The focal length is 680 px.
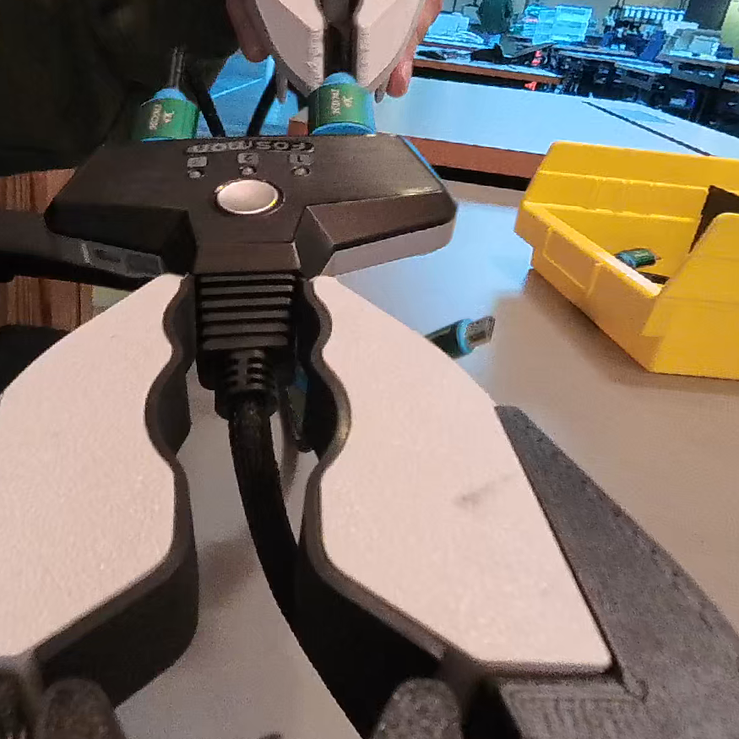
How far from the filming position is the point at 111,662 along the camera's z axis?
0.07 meters

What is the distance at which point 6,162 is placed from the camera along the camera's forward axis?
39.3cm

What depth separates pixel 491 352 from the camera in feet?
1.43

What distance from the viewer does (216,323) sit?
0.13 metres

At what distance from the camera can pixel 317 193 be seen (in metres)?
0.16

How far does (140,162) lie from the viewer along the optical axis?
0.530 feet
